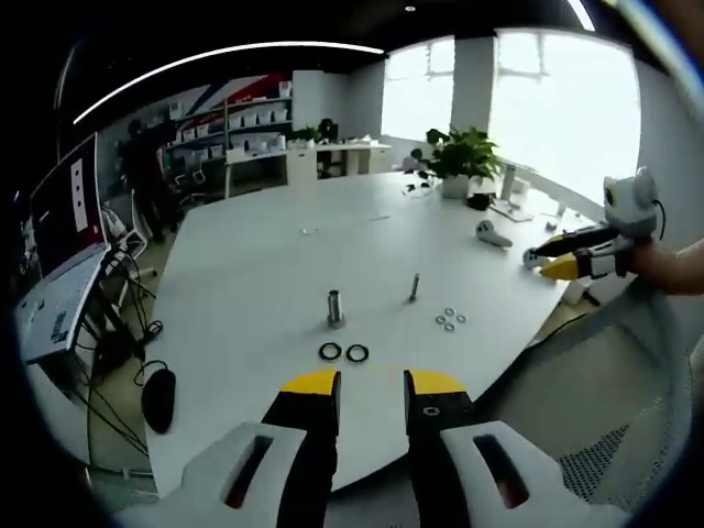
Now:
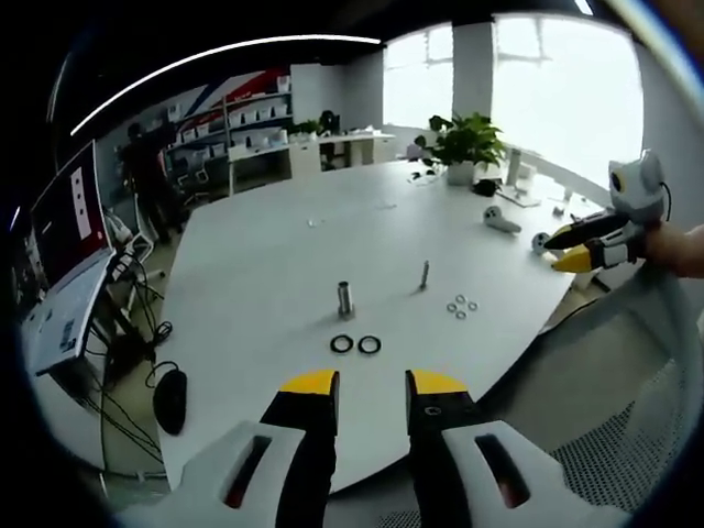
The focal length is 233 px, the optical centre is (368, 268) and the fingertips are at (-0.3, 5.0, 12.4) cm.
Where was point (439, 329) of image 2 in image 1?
[428, 340]
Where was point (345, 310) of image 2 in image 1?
[335, 319]
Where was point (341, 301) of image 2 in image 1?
[331, 310]
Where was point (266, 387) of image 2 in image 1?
[254, 391]
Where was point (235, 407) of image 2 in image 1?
[224, 409]
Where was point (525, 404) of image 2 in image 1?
[512, 416]
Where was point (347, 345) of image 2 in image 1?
[335, 352]
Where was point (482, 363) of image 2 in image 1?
[471, 372]
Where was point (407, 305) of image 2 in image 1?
[396, 316]
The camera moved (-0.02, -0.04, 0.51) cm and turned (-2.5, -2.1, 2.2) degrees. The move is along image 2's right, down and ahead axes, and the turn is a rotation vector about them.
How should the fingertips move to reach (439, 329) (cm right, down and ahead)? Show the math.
Same point in image 1: (428, 340)
Lens distortion: small
Corrected for the turn = (428, 340) rotated by (2.5, 2.1, -2.2) degrees = (439, 327)
Shift in y = 327 - 329 = -2 px, too small to triangulate
Estimated depth ~ 34.2 cm
Right of the camera ~ 11.0 cm
Down from the camera ~ 9.5 cm
Offset = (right, down, depth) - fingertips = (11.0, 9.5, 34.2) - (-0.3, 5.0, 12.4) = (11.3, 4.5, 21.8) cm
Between the fingers? no
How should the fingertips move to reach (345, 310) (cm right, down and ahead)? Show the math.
Same point in image 1: (335, 319)
Lens distortion: small
Corrected for the turn = (335, 319) rotated by (2.5, 2.1, -2.2) degrees = (346, 309)
Shift in x = 346 - 345 = 1 px, too small to triangulate
Estimated depth ~ 35.6 cm
Right of the camera ~ -3.5 cm
Down from the camera ~ 6.6 cm
Offset = (right, down, depth) - fingertips = (-3.5, 6.6, 35.6) - (-0.3, 5.0, 12.4) = (-3.2, 1.6, 23.2) cm
Between the fingers? no
